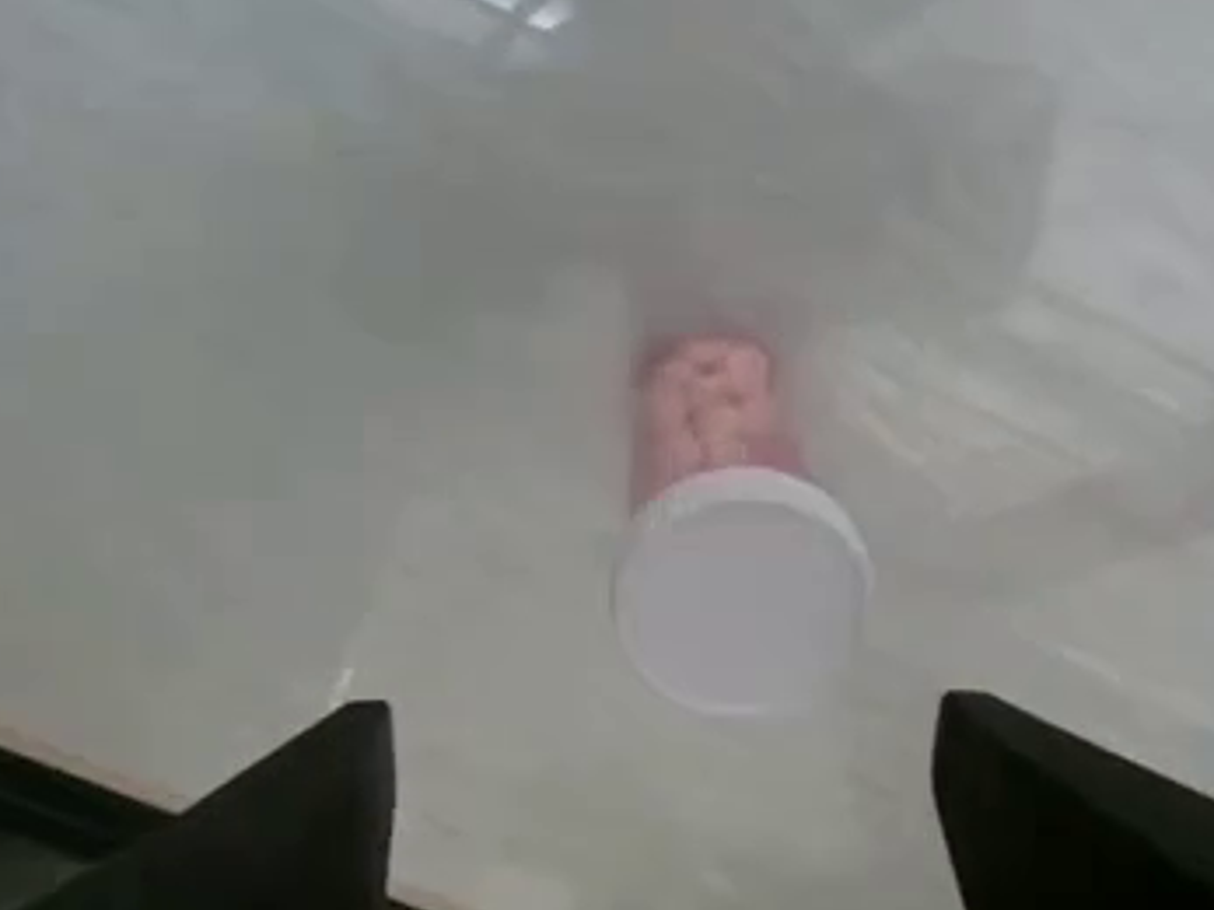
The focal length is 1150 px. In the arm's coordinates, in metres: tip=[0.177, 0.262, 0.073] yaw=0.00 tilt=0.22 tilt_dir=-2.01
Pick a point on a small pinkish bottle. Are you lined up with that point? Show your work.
Small pinkish bottle: at (718, 505)
Spot straight below the gripper: (694, 662)
Offset right in the image: about 0.002 m
Offset up in the image: about 0.017 m
Image right, in the arm's axes = (cos(yaw), sin(yaw)) = (cos(0.00), sin(0.00)) = (1.000, 0.000)
Image up, in the arm's axes = (-sin(yaw), cos(yaw)) = (0.000, 1.000)
Move = offset right * image right + offset up * image up = 0.002 * (1.000, 0.000) + 0.017 * (0.000, 1.000) = (0.002, 0.017) m
Goal = tip + move = (0.177, 0.262) + (0.002, 0.017) = (0.179, 0.279) m
Length of the move = sqrt(0.002^2 + 0.017^2) = 0.017 m
Lined up (within 0.02 m)? 0.017 < 0.02, so yes
